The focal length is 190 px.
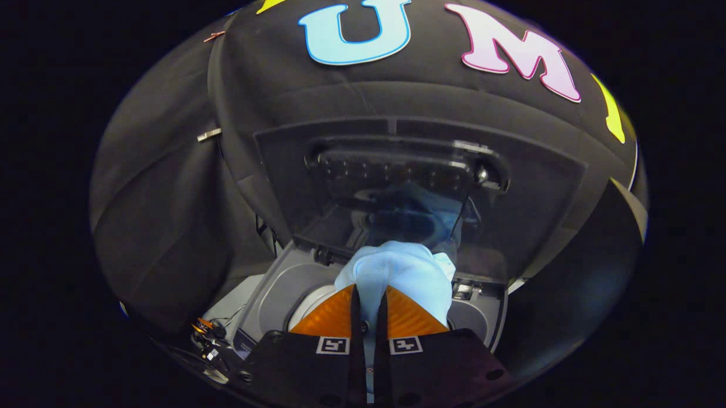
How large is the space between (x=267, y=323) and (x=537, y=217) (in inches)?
14.76

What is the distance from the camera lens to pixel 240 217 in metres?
0.891

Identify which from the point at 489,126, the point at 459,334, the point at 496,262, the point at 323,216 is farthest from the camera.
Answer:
the point at 489,126

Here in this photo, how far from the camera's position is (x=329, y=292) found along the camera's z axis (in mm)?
305

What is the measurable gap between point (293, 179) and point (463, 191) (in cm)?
19.6

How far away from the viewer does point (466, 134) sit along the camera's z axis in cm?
12.2

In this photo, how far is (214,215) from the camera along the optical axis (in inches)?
29.18

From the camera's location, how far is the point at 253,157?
69.8 cm

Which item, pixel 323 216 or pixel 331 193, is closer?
pixel 331 193

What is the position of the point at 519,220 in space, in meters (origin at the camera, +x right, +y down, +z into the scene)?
(0.147, 0.016, 0.138)

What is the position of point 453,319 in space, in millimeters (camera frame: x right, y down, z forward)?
(138, 203, 220)

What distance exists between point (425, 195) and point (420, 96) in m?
0.347

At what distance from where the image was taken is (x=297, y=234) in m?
0.307

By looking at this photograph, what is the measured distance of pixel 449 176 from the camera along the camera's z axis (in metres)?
0.146

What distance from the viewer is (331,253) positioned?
28.9 centimetres

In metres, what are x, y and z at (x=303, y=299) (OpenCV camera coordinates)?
(-0.108, 0.194, 0.293)

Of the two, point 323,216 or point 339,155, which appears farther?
point 323,216

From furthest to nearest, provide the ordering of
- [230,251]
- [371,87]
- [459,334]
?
[230,251] > [371,87] > [459,334]

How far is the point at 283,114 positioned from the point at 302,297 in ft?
1.929

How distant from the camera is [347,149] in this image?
0.580 ft

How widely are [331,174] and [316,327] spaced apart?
167mm

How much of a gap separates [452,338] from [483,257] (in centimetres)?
16.1
